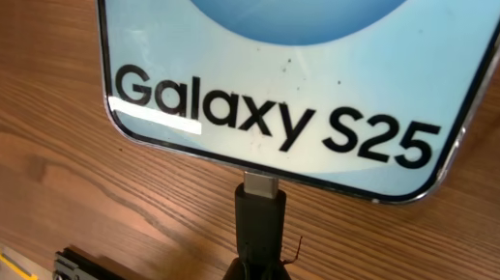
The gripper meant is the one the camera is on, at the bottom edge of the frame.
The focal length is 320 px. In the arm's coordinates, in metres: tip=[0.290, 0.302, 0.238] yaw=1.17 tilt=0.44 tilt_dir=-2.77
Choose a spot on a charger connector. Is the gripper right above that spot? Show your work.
Charger connector: at (260, 216)
Going straight down, the gripper lands at: (333, 164)
Offset right in the image: about 0.003 m
Offset up in the image: about 0.020 m (measured parallel to the ground, though from here the point appears below the landing spot)
Image right, in the arm's axes = (cos(yaw), sin(yaw)) = (cos(1.17), sin(1.17)) = (0.390, 0.921)
Image up, in the arm's axes = (-sin(yaw), cos(yaw)) = (-0.921, 0.390)
Move = offset right * image right + offset up * image up = 0.003 * (0.390, 0.921) + 0.020 * (-0.921, 0.390) = (-0.017, 0.011) m
Target = tip + move = (0.290, 0.302) + (-0.017, 0.011) = (0.273, 0.313) m
Distance to move = sqrt((-0.017)^2 + 0.011^2) = 0.02025 m
Lined up (within 0.02 m)? 0.02025 >= 0.02, so no
